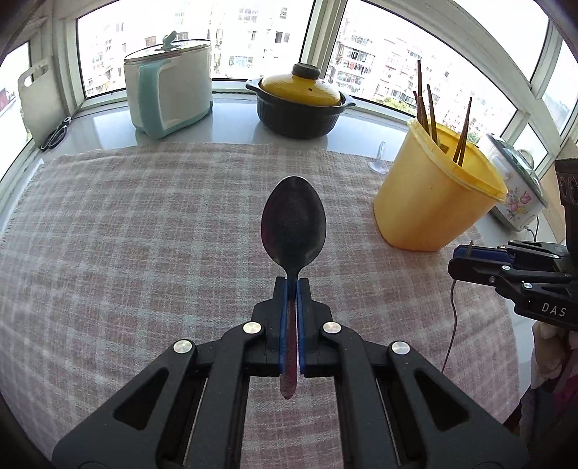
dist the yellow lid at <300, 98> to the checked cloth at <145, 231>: 28.4 centimeters
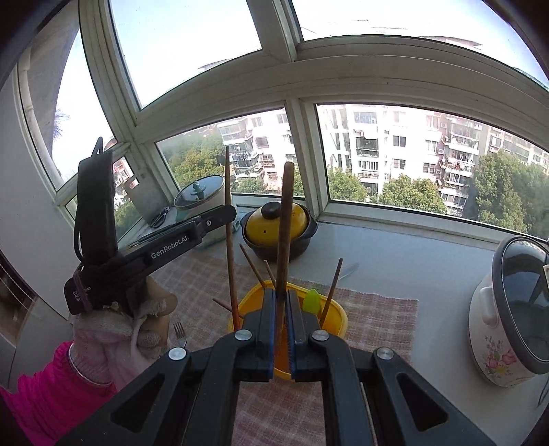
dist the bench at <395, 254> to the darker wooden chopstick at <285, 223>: 41.0 centimeters
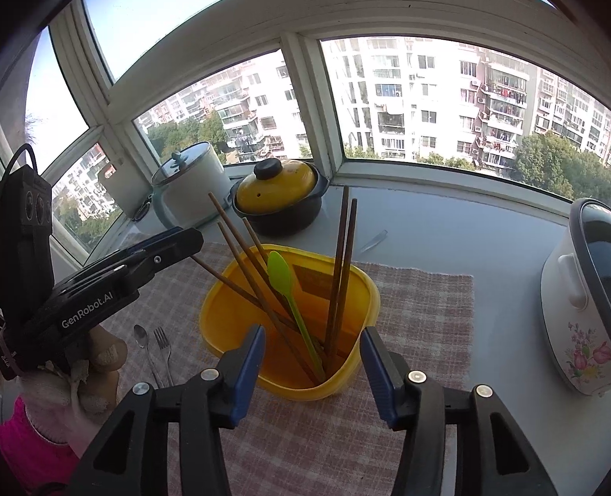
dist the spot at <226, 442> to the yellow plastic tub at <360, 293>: 26.2 centimeters
